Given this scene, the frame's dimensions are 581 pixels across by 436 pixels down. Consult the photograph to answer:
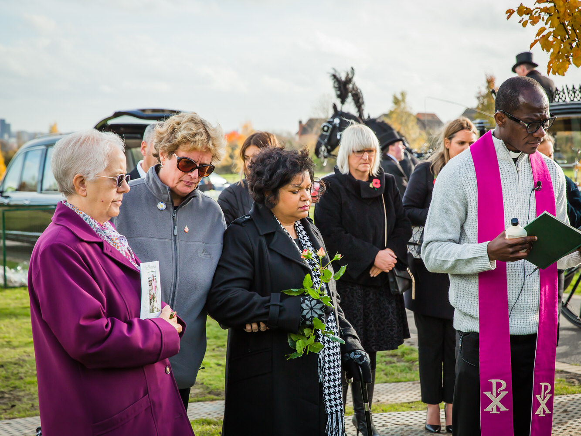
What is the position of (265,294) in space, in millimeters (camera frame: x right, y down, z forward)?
(-116, 360, 2555)

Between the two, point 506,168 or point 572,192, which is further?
point 572,192

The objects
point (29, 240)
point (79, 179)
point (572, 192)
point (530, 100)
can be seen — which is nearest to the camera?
point (79, 179)

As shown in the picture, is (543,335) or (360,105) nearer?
(543,335)

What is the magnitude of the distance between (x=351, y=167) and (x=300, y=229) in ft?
4.52

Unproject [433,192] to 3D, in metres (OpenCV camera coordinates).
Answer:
(0.70, -0.13, 2.65)

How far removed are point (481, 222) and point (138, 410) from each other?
164 centimetres

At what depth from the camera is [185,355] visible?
2522 mm

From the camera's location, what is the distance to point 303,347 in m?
2.37

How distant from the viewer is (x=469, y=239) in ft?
8.25

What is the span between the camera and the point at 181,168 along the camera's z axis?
2.56 meters

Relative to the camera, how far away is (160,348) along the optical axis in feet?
6.30

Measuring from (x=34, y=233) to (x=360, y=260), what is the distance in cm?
628

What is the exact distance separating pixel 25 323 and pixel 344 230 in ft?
15.1

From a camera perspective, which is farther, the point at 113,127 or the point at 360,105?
the point at 360,105

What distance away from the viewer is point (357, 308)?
385 centimetres

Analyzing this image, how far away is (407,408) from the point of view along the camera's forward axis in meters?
4.21

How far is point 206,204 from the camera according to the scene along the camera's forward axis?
2733mm

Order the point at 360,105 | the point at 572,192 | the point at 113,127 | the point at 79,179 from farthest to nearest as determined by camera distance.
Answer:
1. the point at 360,105
2. the point at 113,127
3. the point at 572,192
4. the point at 79,179

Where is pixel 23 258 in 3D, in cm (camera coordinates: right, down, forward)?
(-421, 64, 867)

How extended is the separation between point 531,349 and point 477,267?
1.70 ft

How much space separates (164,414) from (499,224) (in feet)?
5.33

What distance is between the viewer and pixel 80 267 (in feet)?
5.92
